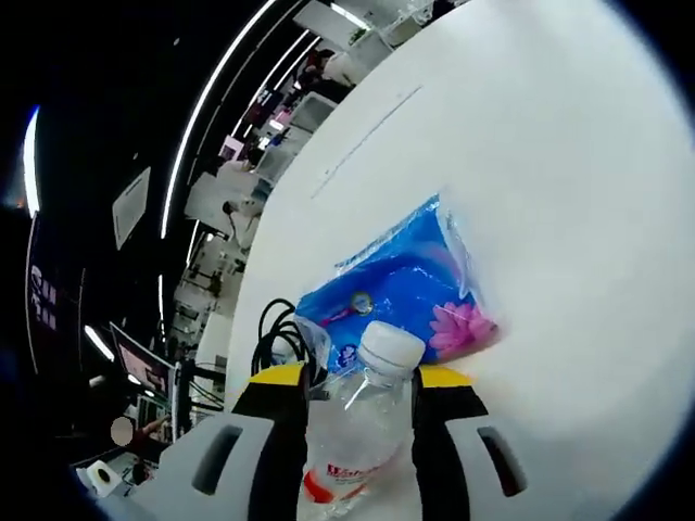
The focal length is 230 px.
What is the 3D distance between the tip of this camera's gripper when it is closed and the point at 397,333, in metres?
0.04

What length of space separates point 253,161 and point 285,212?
112.32 inches

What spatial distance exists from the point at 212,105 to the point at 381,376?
18.453ft

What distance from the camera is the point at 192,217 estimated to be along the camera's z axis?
15.027 feet

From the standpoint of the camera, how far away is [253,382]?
0.265ft

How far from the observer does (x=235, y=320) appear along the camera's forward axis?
61.0 cm

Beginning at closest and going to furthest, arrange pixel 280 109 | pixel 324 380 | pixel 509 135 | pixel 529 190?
1. pixel 529 190
2. pixel 509 135
3. pixel 324 380
4. pixel 280 109

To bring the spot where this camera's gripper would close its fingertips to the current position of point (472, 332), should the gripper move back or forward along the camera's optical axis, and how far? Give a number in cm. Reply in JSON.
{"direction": "back", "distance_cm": 2.5}

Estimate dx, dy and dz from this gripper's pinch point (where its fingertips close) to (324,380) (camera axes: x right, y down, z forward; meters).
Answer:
(-0.040, 0.043, 0.047)

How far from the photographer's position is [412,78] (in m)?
0.32

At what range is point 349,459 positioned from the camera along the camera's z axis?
127 mm

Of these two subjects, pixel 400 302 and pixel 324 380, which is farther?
pixel 324 380

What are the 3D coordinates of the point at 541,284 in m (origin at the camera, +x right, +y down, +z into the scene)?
(0.092, 0.010, 0.088)

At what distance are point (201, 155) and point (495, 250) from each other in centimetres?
624.6

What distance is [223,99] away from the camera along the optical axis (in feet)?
11.21

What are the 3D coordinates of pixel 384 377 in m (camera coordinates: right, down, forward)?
(0.012, 0.052, 0.096)

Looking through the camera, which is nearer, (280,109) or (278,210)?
(278,210)

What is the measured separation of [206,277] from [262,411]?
5707mm

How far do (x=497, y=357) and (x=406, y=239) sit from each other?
8.6 centimetres

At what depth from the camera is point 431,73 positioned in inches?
10.66

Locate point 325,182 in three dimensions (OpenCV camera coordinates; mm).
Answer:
(-62, -151, 403)

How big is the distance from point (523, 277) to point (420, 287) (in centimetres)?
6.0

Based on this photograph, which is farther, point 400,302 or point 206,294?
point 206,294

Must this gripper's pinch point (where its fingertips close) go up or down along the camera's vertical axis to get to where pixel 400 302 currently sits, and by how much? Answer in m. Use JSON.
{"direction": "up", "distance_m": 0.033}

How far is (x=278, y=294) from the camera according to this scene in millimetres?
367

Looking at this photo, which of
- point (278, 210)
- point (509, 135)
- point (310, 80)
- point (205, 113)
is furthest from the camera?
point (205, 113)

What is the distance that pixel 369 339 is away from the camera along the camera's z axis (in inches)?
4.01
